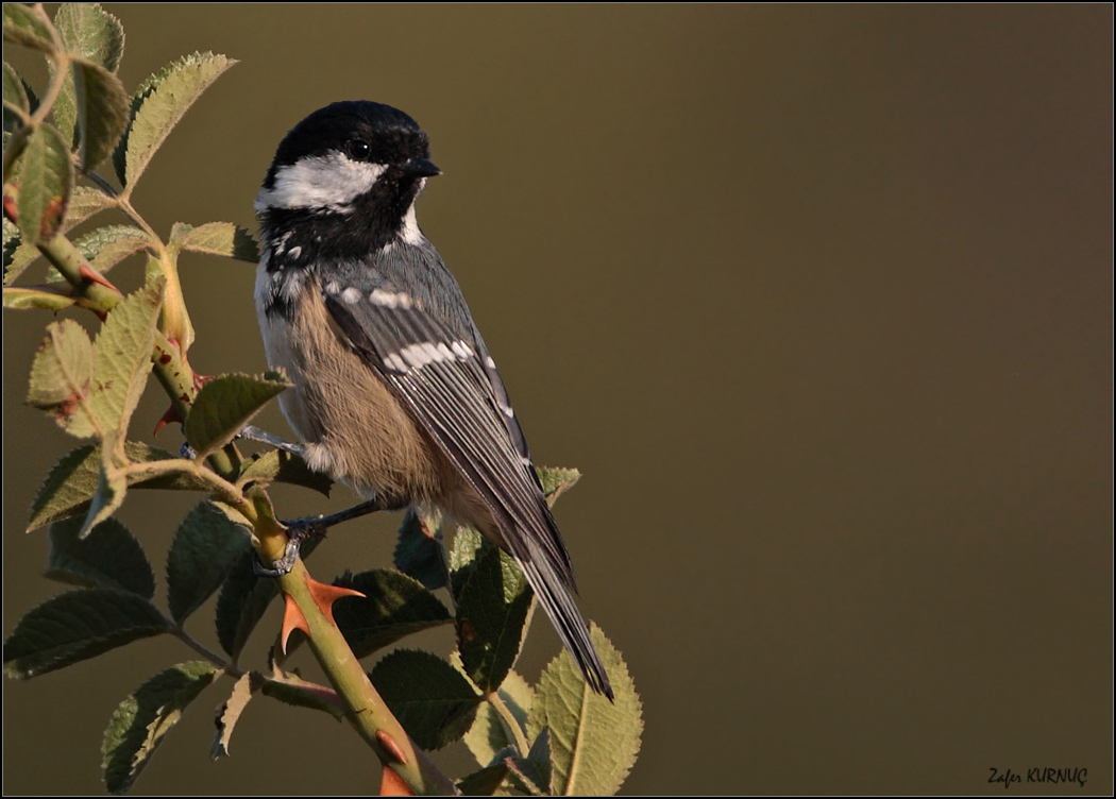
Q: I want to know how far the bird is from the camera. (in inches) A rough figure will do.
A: approx. 10 inches
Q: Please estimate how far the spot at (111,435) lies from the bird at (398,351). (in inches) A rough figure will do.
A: approx. 4 inches
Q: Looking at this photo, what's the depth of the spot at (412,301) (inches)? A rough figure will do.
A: approx. 10 inches
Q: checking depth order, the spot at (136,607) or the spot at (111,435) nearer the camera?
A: the spot at (111,435)
